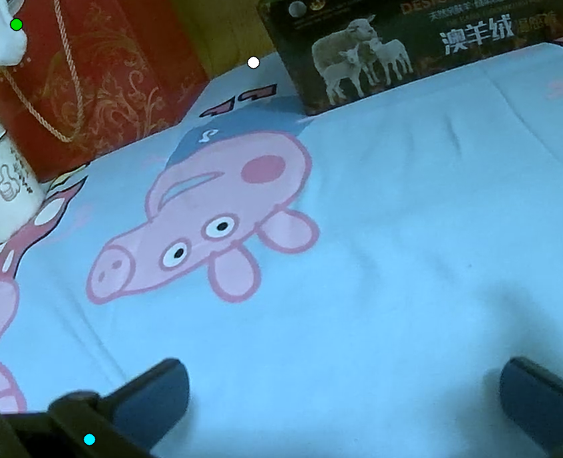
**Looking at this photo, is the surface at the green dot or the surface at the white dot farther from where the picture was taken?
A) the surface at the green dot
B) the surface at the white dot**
B)

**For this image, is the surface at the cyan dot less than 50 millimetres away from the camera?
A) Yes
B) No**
B)

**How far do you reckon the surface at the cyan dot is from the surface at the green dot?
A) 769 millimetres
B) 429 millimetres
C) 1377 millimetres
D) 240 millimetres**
B)

